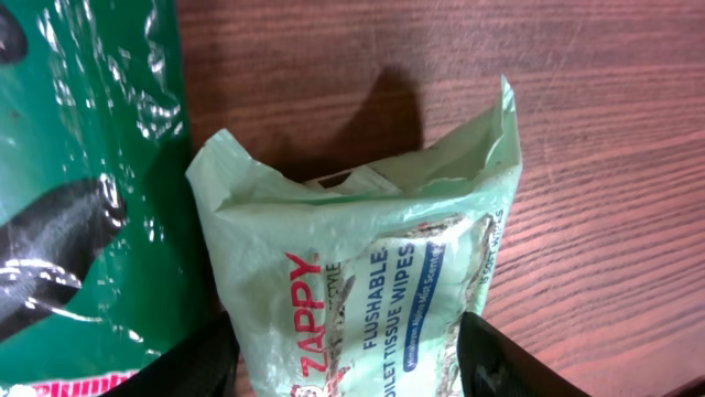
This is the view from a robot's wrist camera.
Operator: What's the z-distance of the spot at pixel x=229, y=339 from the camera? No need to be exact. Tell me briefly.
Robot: 8 centimeters or so.
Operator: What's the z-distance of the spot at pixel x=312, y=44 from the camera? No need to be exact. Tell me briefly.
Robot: 8 centimeters or so.
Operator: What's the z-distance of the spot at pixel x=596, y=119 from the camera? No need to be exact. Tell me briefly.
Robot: 12 centimeters or so.
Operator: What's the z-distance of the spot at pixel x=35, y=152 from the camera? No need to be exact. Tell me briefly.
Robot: 6 centimeters or so.
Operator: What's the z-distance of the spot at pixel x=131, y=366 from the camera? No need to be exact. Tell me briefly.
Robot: 9 centimeters or so.
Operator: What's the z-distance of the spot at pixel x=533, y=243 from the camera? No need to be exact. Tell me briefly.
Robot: 14 centimeters or so.
